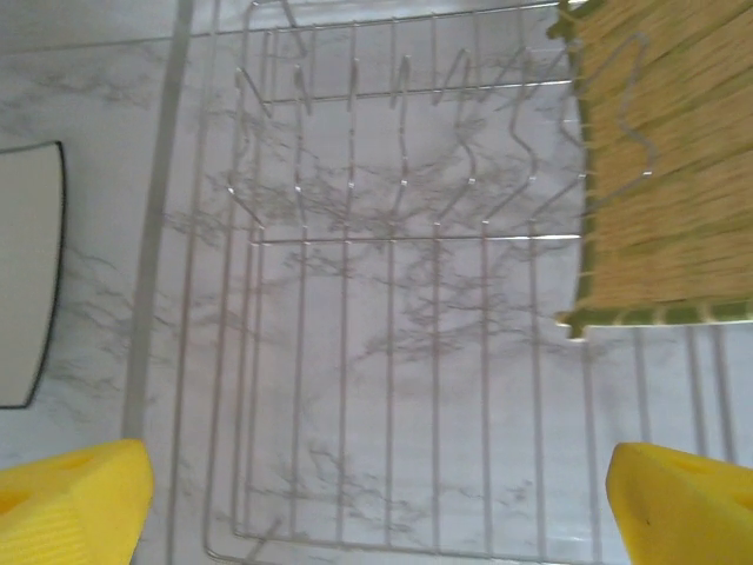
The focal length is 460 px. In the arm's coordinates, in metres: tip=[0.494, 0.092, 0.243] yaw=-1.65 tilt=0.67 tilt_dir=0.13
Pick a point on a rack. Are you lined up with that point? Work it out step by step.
Rack: at (388, 239)
Spot straight below the gripper: (434, 414)
Error right in the image ≈ -0.031 m
Error up in the image ≈ 0.123 m
Image right, in the arm's axes = (cos(yaw), sin(yaw)) = (cos(-1.65), sin(-1.65)) = (-0.079, -0.997)
Image up, in the arm's axes = (-sin(yaw), cos(yaw)) = (0.997, -0.079)
Move = error right × image right + error up × image up = -0.031 × (-0.079, -0.997) + 0.123 × (0.997, -0.079) = (0.125, 0.021) m
New position = tip + move = (0.494, 0.092) + (0.125, 0.021) = (0.619, 0.113) m
Distance to move = √(0.125² + 0.021²) = 0.127 m
Lined up (within 0.02 m)? 0.127 ≥ 0.02, so no
